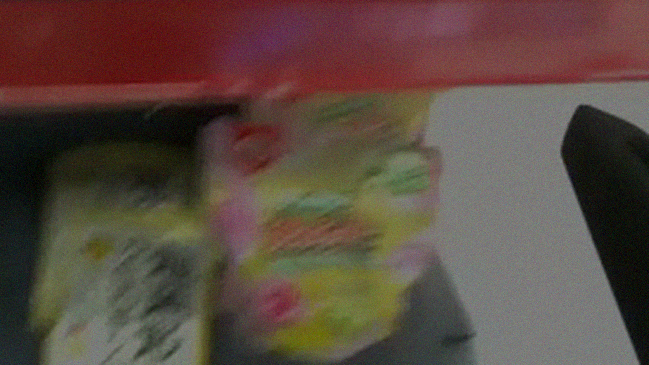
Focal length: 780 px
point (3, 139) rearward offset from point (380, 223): 152 mm
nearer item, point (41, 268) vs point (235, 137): Point (235, 137)
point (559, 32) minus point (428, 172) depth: -259 mm
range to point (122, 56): 275 mm
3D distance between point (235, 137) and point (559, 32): 284 mm
